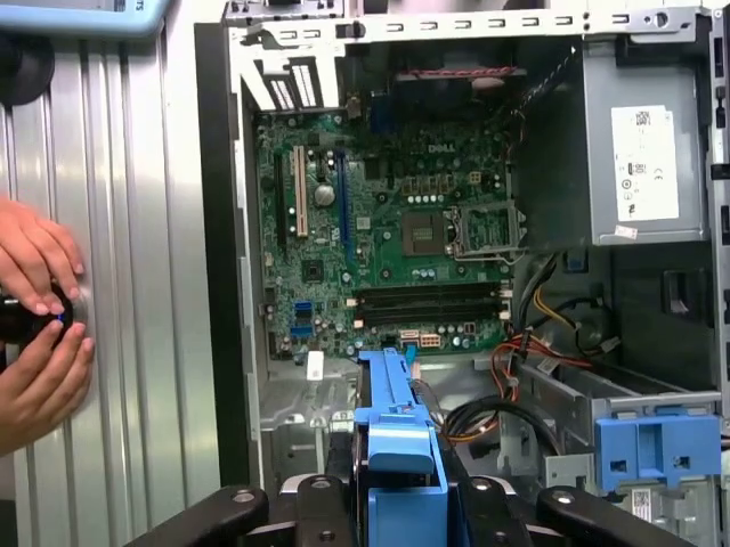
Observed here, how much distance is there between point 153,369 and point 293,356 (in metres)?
0.150

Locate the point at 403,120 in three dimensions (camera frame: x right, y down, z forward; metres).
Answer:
(0.035, -0.147, 0.414)

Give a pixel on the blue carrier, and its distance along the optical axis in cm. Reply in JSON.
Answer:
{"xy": [399, 450], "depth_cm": 11.7}

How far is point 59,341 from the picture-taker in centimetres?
43.2

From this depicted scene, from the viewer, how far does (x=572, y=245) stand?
336 millimetres

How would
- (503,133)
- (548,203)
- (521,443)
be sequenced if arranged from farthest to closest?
1. (503,133)
2. (521,443)
3. (548,203)

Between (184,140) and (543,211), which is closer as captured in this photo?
(543,211)

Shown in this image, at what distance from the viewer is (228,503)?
0.101 m

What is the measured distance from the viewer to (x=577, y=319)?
1.500 feet

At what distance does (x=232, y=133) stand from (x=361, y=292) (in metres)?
0.201

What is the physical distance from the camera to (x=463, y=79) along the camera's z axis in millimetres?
311

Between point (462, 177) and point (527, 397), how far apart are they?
0.718ft

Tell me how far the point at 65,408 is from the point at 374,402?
0.414m

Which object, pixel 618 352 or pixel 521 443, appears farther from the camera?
pixel 618 352

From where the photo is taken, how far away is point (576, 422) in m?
0.329

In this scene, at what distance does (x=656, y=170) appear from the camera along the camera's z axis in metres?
0.306

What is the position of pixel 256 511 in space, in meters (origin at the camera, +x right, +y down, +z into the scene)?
(-0.024, 0.052, 0.100)

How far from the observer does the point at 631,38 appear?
29.3 cm
